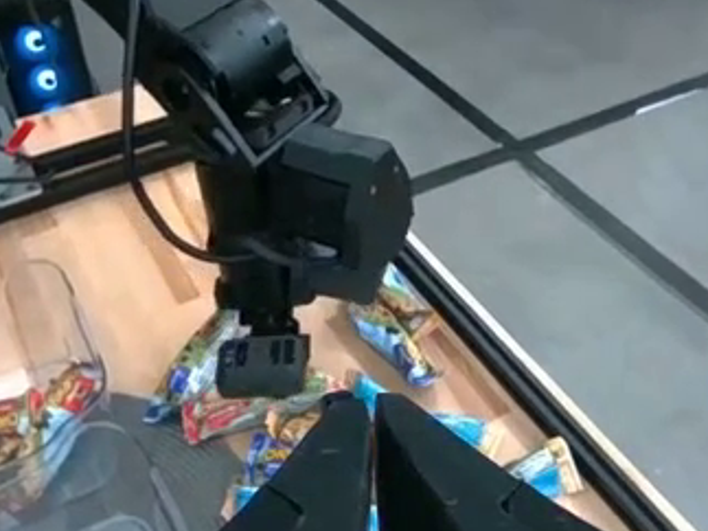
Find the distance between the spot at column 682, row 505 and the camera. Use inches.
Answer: 57.3
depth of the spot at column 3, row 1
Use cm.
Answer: 186.5
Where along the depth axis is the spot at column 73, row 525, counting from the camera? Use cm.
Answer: 51.0
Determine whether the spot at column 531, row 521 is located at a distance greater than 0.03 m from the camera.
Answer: yes
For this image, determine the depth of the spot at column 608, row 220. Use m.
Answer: 2.086
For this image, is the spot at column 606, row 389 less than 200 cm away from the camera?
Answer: yes
